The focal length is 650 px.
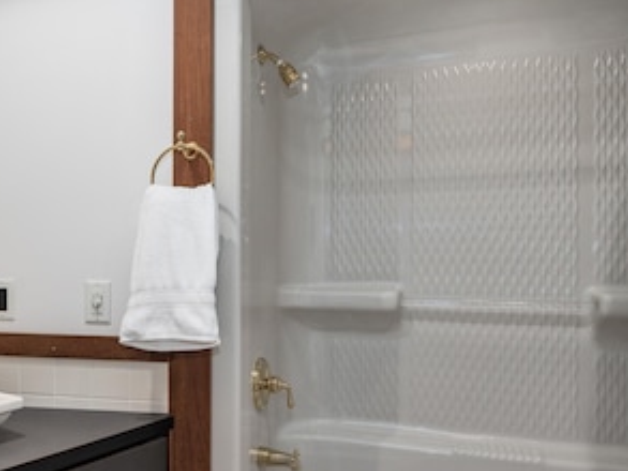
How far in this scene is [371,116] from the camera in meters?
2.28

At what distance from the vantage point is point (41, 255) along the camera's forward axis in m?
1.69

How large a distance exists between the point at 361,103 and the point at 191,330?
1.12 m

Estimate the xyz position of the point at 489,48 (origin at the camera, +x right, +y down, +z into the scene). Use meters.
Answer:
(0.51, -0.57, 2.20)

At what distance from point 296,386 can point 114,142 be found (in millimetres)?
953

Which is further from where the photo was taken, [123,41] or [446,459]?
[446,459]

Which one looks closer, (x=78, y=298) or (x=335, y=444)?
(x=78, y=298)

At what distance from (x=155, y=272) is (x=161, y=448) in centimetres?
46

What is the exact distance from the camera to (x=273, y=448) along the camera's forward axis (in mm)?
1821

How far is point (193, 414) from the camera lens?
1.60 metres

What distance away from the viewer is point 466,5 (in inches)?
84.8

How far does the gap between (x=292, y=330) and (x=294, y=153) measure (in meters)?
0.58

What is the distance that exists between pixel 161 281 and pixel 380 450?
105cm

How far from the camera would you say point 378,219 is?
2263 mm

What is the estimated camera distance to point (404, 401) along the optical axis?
7.24 feet

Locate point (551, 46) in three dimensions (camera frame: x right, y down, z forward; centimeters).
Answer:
(68, -55, 217)

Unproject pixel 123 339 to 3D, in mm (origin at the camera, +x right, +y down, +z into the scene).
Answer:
(-454, 247, 1480)

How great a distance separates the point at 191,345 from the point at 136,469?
1.09 feet

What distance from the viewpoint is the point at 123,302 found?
5.44 ft

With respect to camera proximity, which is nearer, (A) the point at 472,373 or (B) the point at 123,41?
(B) the point at 123,41

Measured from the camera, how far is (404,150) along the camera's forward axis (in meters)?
2.27
